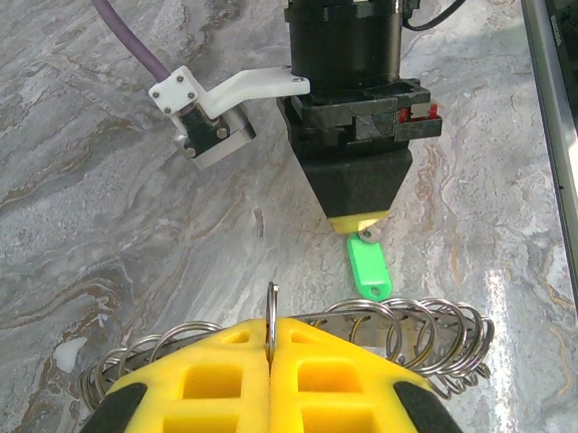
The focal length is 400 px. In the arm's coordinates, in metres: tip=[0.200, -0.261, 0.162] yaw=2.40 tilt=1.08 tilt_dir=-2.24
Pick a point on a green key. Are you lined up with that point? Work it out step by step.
Green key: at (370, 270)
Spot straight below the gripper: (304, 419)
Gap right in the picture ≈ 0.046 m
Gap up in the picture ≈ 0.080 m
Picture right, in the arm's axes = (cos(yaw), sin(yaw)) = (cos(2.40), sin(2.40)) = (-0.737, 0.675)
Picture up, in the arm's axes = (-sin(yaw), cos(yaw)) = (-0.675, -0.737)
Move = gap right × picture right + gap up × picture up = 0.046 × (-0.737, 0.675) + 0.080 × (-0.675, -0.737) = (-0.088, -0.028) m
Target = tip + move = (0.200, -0.261) + (-0.088, -0.028) = (0.112, -0.289) m
Length of the move = √((-0.088)² + (-0.028)²) = 0.092 m
Lined up (within 0.02 m)? 0.092 ≥ 0.02, so no
